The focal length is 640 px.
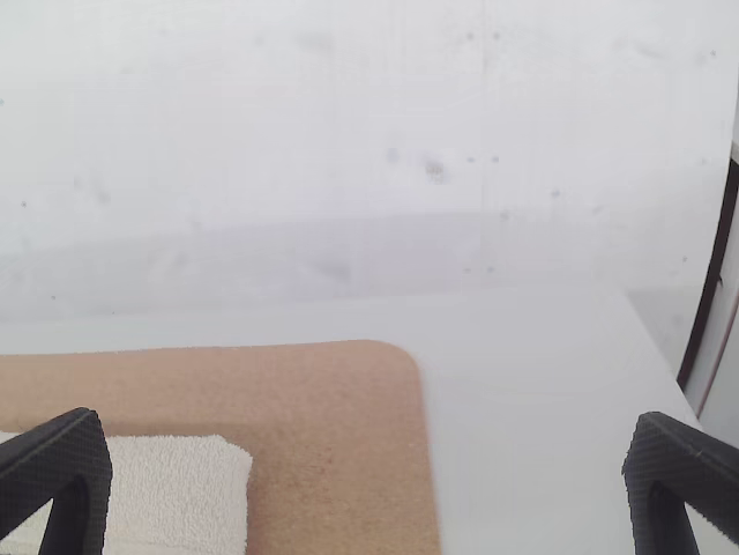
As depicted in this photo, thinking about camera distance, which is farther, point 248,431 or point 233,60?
point 233,60

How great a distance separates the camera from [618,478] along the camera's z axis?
33.4cm

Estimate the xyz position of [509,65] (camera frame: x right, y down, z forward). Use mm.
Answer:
(140, -242, 630)

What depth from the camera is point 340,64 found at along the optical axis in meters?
0.624

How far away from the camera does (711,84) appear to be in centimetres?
63.8

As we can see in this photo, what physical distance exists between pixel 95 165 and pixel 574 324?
54.9 centimetres

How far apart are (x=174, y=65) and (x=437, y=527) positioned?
0.535 m

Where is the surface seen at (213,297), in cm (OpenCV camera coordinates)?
(-20.4, 0.7, 76.7)

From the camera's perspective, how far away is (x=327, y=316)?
0.489m

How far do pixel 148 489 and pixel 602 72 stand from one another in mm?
608

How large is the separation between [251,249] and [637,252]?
48.3 centimetres

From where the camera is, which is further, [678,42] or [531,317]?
[678,42]

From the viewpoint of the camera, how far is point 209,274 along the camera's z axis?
750 mm

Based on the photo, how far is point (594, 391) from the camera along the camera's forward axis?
1.308 feet

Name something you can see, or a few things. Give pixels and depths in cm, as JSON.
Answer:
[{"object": "towel", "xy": [174, 491], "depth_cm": 30.7}]

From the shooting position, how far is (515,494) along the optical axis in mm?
334

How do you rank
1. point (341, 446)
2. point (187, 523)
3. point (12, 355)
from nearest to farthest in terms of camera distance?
point (187, 523) → point (341, 446) → point (12, 355)

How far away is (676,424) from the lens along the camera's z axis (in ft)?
0.281
